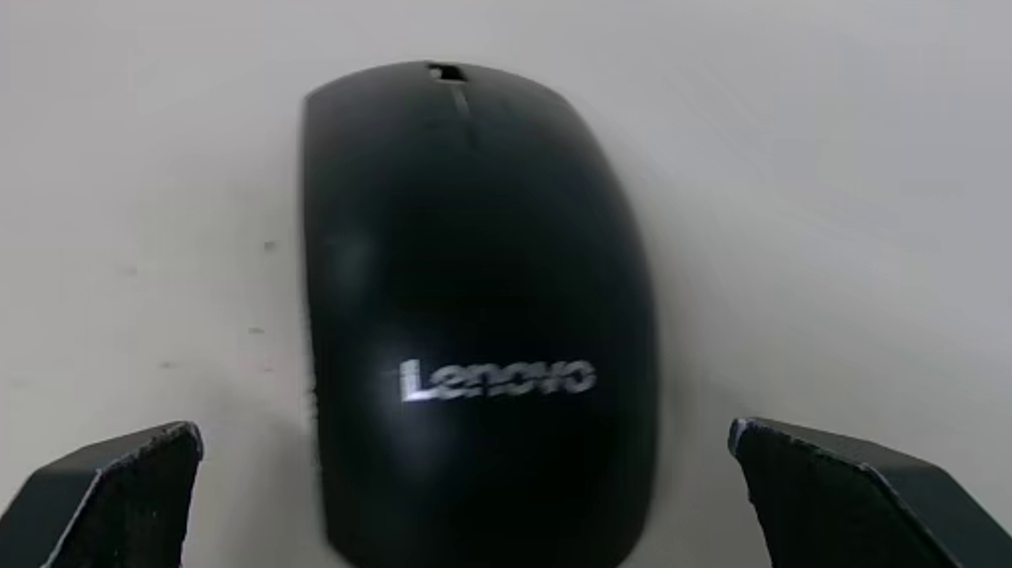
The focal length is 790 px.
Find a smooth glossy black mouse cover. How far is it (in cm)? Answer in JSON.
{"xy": [482, 292], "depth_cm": 11.5}
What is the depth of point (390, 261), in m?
0.12
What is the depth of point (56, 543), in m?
0.06
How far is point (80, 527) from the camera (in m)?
0.07
